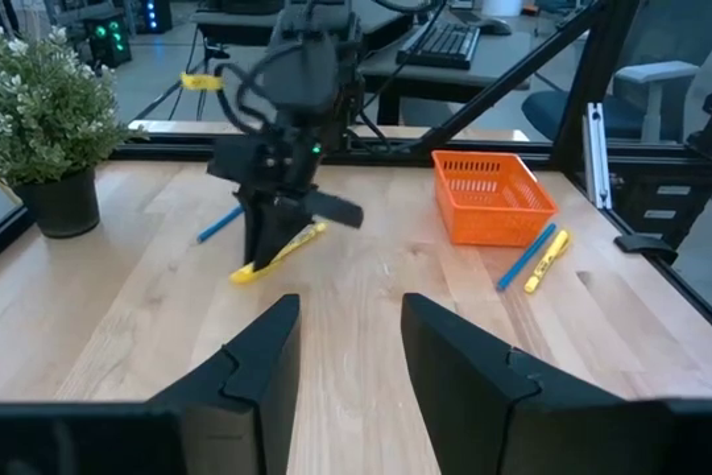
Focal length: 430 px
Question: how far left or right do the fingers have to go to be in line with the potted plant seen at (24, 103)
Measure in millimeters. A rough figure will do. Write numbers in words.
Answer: two hundred sixty-eight millimetres to the left

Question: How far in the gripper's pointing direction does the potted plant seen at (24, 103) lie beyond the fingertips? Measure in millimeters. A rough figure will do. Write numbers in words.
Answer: two hundred ninety-four millimetres

